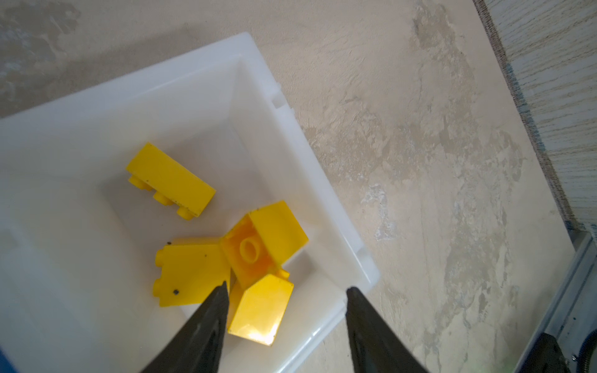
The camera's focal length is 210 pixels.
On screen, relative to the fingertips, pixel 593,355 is lower.
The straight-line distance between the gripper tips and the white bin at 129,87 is 10.6 centimetres.
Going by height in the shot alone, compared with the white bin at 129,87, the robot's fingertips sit lower.
